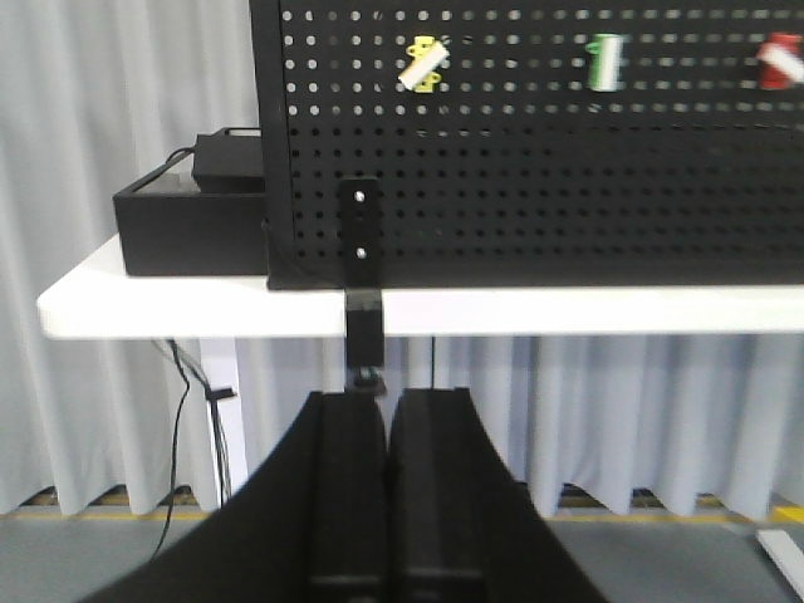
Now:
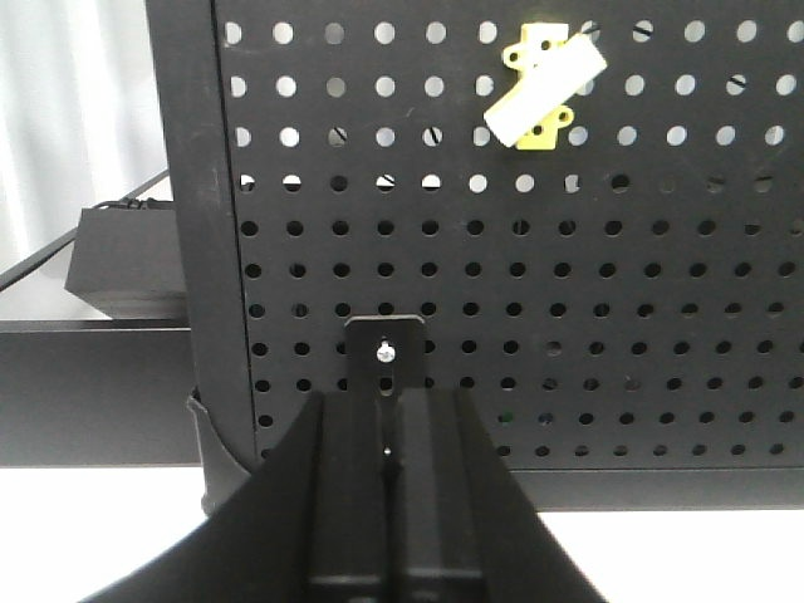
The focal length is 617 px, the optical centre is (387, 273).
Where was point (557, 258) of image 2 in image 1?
[439, 147]
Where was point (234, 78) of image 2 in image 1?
[288, 60]
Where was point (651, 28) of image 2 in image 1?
[471, 38]
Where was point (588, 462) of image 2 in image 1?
[463, 258]
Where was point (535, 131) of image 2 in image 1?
[422, 84]
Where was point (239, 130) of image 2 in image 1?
[290, 84]
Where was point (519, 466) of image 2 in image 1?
[428, 260]
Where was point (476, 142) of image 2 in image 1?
[398, 90]
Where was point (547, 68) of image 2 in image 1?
[425, 56]
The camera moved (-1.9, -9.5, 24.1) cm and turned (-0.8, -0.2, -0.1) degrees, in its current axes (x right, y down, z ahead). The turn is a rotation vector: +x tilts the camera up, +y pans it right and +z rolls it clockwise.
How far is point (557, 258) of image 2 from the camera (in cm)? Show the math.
Same point in image 1: (439, 147)
Lens distortion: small
Corrected for the turn = (439, 147) rotated by (0.8, 0.2, 0.1) degrees = (442, 138)
Shift in y = 138 − 258 = -120 px
Pixels from centre = 138 − 273 = -135 px
Depth = (focal length × move down − pixels from centre × move ahead) / shift = (617 × (-9.5) − (-135) × 24.1) / (-120) = (-5861.5 − (-3253.5)) / (-120) = -2608 / (-120) = 21.7 cm
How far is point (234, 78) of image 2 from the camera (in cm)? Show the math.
Same point in image 1: (288, 60)
Lens distortion: small
Corrected for the turn = (288, 60) rotated by (0.8, 0.2, 0.1) degrees = (290, 50)
Shift in x = 290 − 234 = 56 px
Pixels from centre = 290 − 387 = -97 px
Depth = (focal length × move right − pixels from centre × move ahead) / shift = (617 × (-1.9) − (-97) × 24.1) / 56 = (-1172.3 − (-2337.7)) / 56 = 1165.4 / 56 = 20.8 cm
